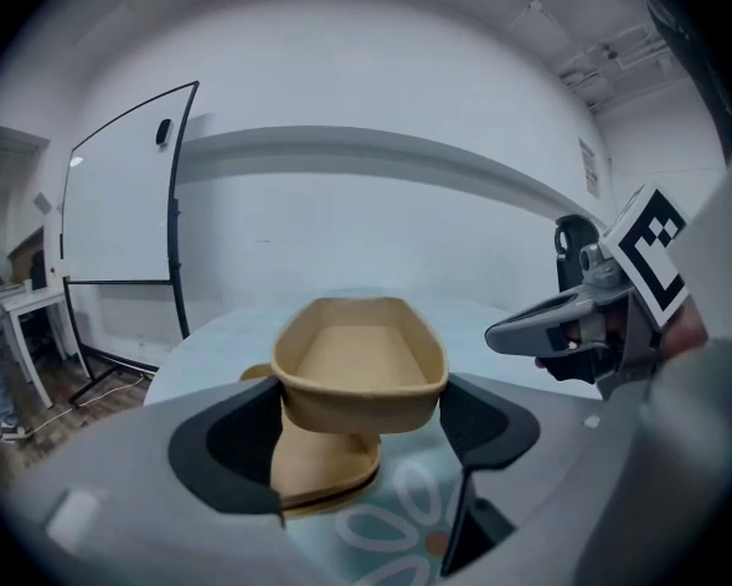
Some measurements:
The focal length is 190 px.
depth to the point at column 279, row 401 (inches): 2.9
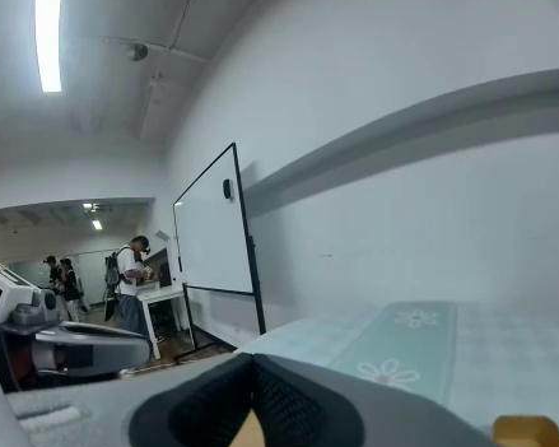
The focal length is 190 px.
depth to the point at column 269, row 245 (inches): 53.6
